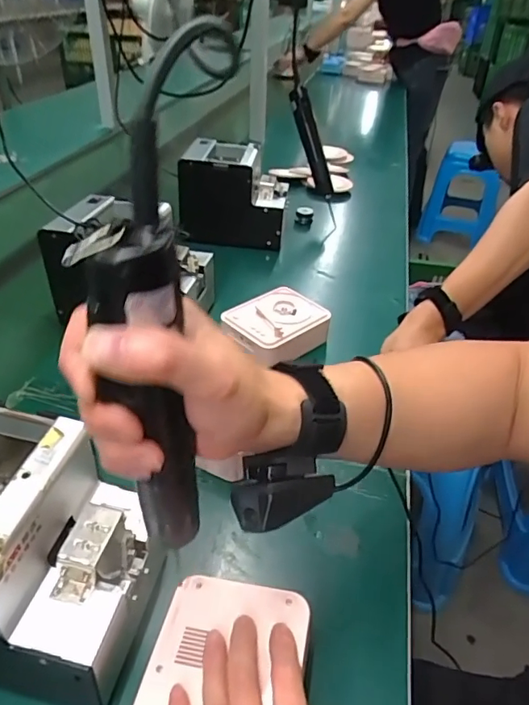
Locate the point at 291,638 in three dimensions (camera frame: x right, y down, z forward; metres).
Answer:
(0.017, 0.183, 0.325)

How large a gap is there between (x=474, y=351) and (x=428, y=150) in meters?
2.411

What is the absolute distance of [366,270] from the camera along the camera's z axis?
866 millimetres

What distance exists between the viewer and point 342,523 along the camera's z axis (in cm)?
47.1

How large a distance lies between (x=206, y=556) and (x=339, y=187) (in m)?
0.920

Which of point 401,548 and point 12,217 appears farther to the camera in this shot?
point 12,217

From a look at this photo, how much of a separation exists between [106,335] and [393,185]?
1153 mm

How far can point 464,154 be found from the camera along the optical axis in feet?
8.244

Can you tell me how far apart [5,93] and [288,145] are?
1.377m

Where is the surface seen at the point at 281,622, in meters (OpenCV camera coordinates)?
(0.011, 0.184, 0.346)

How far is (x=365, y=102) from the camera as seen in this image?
2.235m

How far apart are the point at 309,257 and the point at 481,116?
1.712ft

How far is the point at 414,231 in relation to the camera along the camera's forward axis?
104.70 inches

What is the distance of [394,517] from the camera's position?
47.6 centimetres

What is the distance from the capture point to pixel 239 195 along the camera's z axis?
2.800ft

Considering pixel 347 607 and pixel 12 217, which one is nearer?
pixel 347 607

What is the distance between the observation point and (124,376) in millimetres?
206

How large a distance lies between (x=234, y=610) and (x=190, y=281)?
414mm

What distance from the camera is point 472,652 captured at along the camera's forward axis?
107.2 cm

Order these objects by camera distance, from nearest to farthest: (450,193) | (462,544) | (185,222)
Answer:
(185,222), (462,544), (450,193)

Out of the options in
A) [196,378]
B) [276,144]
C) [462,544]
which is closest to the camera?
[196,378]

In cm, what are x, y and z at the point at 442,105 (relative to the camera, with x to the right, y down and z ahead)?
(83.7, -116.4, 239.4)

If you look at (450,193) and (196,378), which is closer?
(196,378)
